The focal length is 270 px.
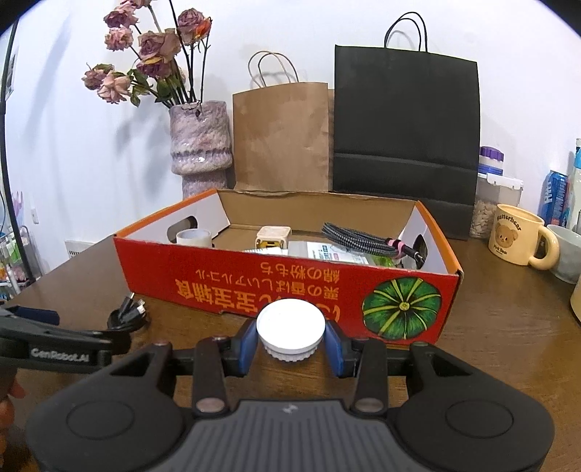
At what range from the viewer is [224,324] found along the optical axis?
23.5 cm

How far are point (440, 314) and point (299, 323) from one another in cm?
11.3

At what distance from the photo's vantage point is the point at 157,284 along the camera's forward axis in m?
0.254

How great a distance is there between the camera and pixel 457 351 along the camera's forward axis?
189mm

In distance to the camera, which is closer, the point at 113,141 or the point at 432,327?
the point at 432,327

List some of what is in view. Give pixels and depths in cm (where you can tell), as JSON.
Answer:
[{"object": "braided grey cable", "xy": [360, 241]}, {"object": "round white ribbed plastic cap", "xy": [291, 332], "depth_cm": 14.1}, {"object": "tall black paper bag", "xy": [405, 145], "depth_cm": 38.5}, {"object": "mottled pink stone vase", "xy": [200, 142], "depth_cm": 46.9}, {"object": "cream bear mug", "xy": [516, 240], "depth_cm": 31.2}, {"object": "dark brown wooden table", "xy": [508, 327], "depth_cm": 20.4}]

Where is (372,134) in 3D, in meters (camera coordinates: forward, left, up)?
(0.393, -0.132, 0.211)

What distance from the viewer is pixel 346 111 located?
38.9 centimetres

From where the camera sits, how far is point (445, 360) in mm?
74

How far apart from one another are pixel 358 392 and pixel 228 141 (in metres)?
0.561

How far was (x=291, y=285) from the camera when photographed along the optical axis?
0.668 feet

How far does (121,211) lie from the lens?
0.762 meters

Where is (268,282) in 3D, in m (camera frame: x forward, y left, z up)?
(0.208, 0.018, -0.015)

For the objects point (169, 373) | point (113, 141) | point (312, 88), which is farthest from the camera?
point (113, 141)

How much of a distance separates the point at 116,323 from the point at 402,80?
0.511 meters

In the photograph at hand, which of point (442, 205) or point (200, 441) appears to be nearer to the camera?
point (200, 441)

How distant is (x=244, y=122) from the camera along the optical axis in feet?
1.653
